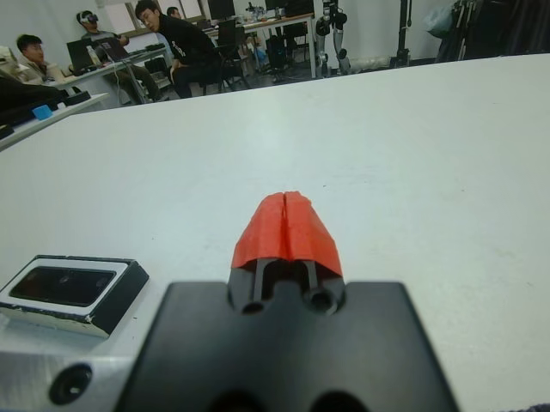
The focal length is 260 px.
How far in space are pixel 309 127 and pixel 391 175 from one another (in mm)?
186

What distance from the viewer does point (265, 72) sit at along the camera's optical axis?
3.181 m

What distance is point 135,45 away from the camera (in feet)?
10.412

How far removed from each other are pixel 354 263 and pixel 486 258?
0.081 m

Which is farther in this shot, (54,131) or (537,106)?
(54,131)

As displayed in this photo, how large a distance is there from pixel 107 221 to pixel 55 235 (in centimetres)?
6.0

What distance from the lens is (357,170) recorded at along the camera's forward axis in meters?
0.271

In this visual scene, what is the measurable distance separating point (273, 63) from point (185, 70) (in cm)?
138.0

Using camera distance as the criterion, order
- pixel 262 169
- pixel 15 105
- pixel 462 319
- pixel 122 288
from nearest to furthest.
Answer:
pixel 462 319, pixel 122 288, pixel 262 169, pixel 15 105

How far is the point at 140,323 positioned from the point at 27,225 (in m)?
0.269

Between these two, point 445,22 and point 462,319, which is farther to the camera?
point 445,22

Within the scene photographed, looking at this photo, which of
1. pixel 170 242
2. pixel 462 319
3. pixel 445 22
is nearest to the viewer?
pixel 462 319

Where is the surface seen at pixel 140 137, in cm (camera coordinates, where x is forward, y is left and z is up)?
(52.2, 29.1, 17.3)

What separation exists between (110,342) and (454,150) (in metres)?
0.343

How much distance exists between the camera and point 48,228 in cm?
29.1

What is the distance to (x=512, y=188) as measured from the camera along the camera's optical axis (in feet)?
0.677

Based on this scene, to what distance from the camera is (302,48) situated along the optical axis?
3045mm

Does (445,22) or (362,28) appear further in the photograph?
(362,28)

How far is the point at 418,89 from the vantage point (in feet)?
1.461

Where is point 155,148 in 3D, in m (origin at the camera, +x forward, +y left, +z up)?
(0.448, 0.224, 0.129)

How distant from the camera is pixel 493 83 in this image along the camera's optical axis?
40.9 centimetres

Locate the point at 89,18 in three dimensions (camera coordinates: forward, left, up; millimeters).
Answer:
(2798, 2185, 2305)

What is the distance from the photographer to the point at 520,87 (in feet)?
1.236
